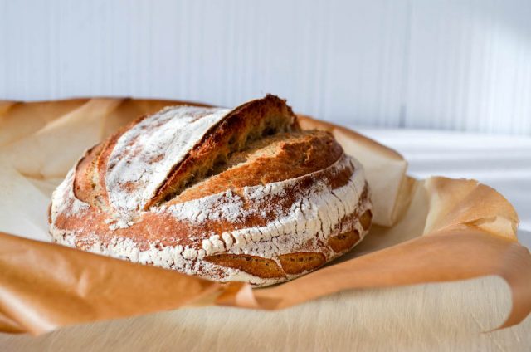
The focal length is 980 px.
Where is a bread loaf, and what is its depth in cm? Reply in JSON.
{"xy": [216, 194], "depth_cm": 67.8}
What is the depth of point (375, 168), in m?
0.881
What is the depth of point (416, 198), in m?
0.847
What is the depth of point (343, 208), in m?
0.728
